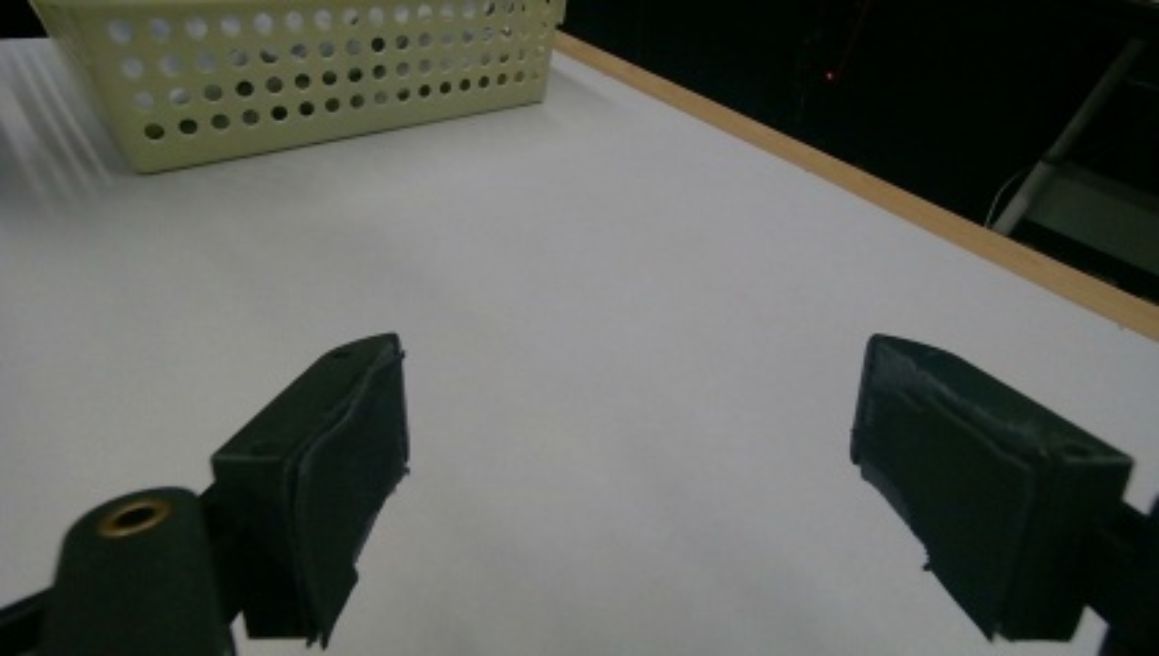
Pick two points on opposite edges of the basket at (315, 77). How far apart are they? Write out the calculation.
Real size ≈ 26.7 cm
Edges: (88, 87), (545, 87)
Apparent size = 545 − 88 = 457 px
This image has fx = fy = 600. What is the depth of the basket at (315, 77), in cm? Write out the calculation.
Distance from the camera = focal length × real size / apparent size = 600 × 26.7 / 457 = 35.1 cm
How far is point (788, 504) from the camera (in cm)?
20.5
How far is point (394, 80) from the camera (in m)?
0.356
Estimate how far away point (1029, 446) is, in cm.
6.5
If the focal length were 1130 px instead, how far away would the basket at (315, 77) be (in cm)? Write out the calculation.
Distance from the camera = focal length × real size / apparent size = 1130 × 26.7 / 457 = 66.0 cm
